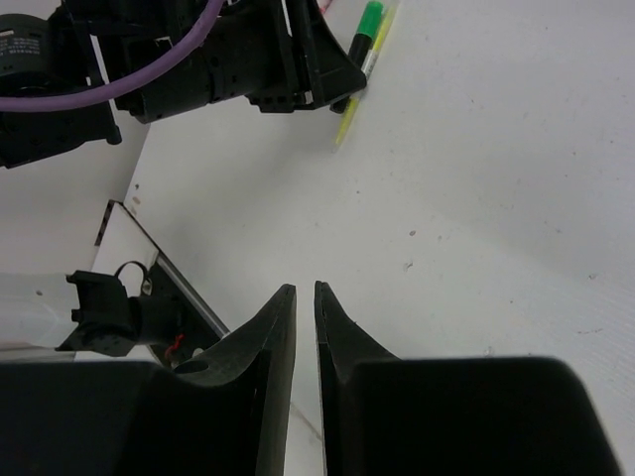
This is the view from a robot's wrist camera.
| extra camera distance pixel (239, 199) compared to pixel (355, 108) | 10.2cm |
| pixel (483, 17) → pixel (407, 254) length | 19.9cm |
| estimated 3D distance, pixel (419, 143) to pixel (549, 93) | 10.0cm |
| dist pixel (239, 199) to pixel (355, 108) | 18.6cm |
